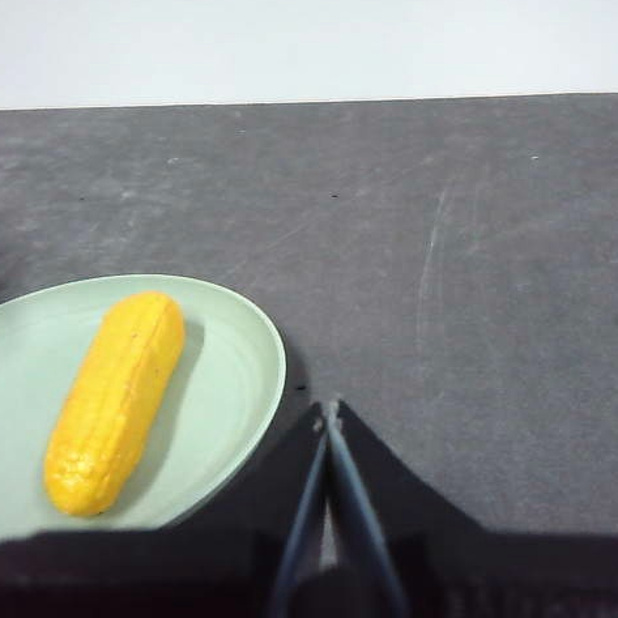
1. How wide should I open the fingers to get around the corn?
Best guess: 1.5 inches.
2. If I'm looking through this camera, how far away is the corn?
That's 9.4 inches.
